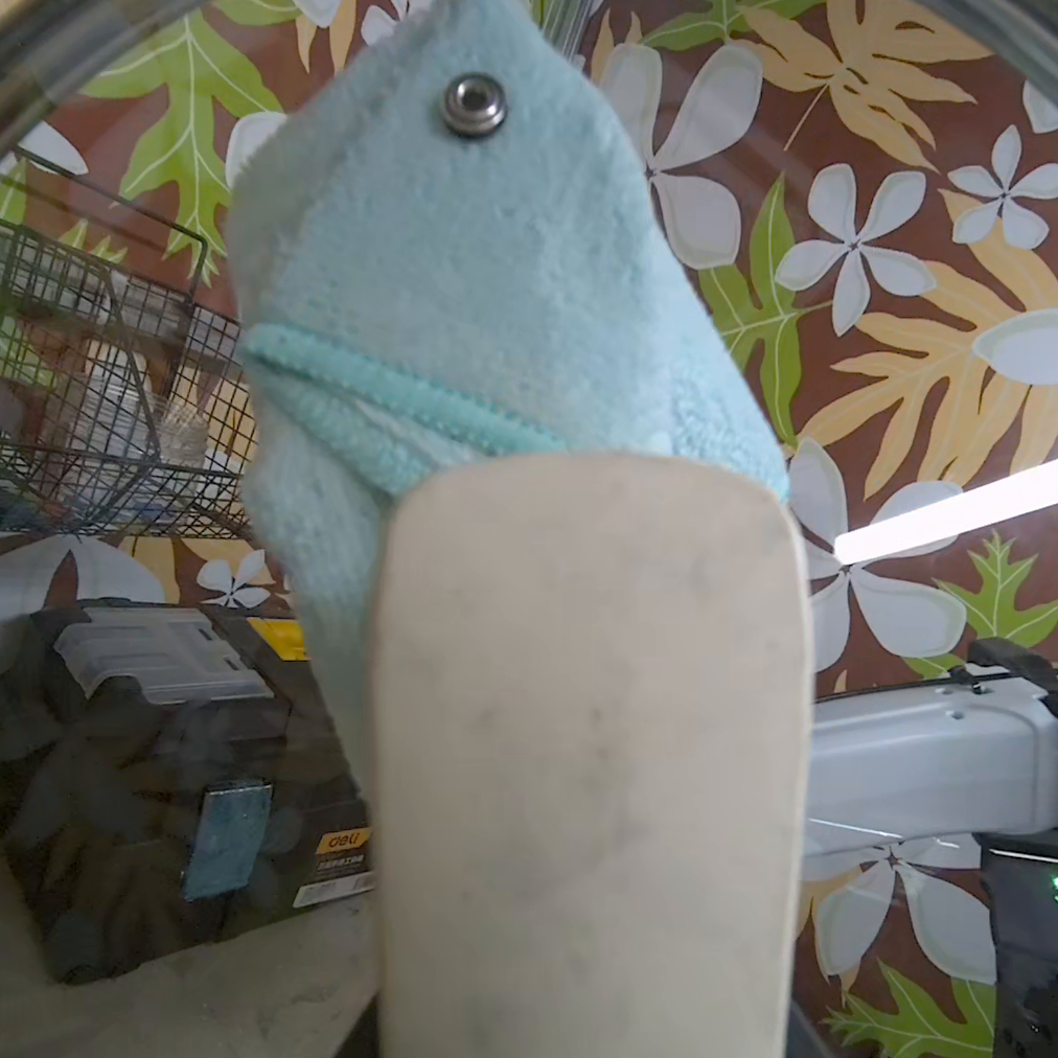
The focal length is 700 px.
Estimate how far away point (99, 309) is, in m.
0.471
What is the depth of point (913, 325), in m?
0.667
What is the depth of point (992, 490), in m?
0.652
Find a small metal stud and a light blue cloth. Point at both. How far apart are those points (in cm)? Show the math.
Small metal stud: at (474, 98), depth ≈ 10.5 cm
Light blue cloth: at (474, 312), depth ≈ 9.7 cm
Gap in the image plane ≈ 3.3 cm
Depth gap = 10.5 - 9.7 = 0.8 cm
Total distance = √(gap in the image plane² + depth gap²) = √(3.3² + 0.8²) = 3.4 cm
